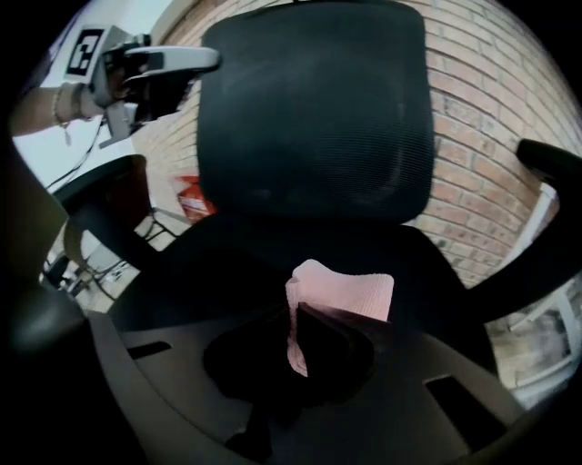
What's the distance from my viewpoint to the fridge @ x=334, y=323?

Not found

